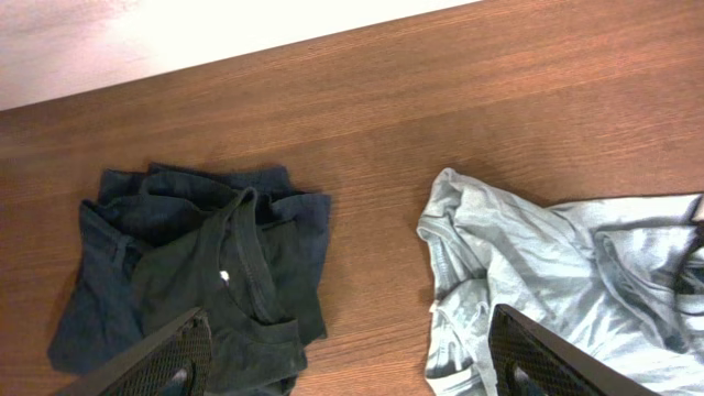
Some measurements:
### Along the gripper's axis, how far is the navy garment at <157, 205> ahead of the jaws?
about 11.5 inches

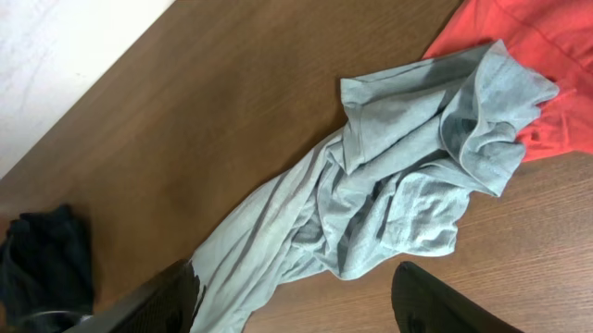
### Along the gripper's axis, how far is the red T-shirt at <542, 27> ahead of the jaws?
about 8.3 inches

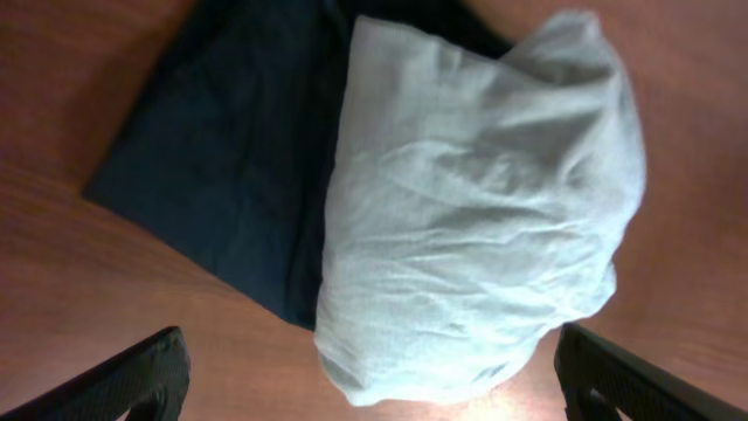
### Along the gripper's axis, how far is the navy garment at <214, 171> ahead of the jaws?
about 5.8 inches

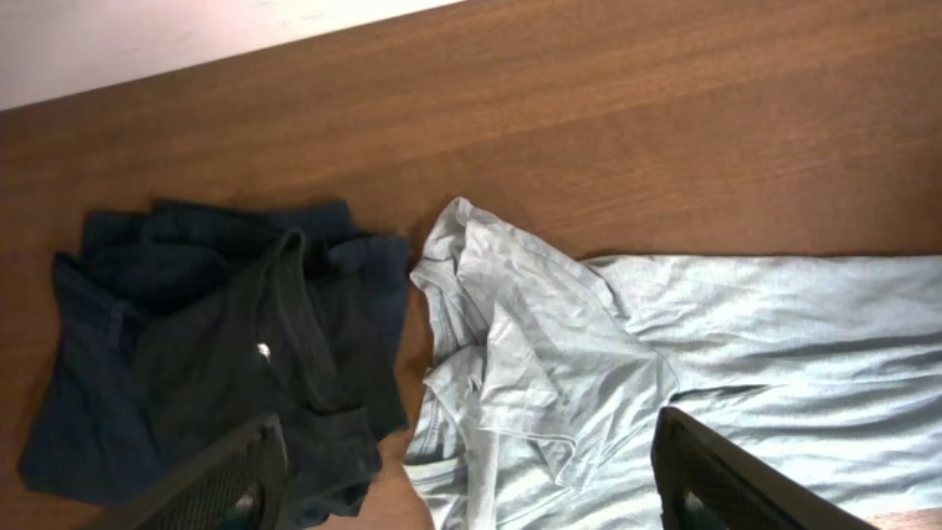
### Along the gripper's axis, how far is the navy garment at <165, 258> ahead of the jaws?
about 11.2 inches

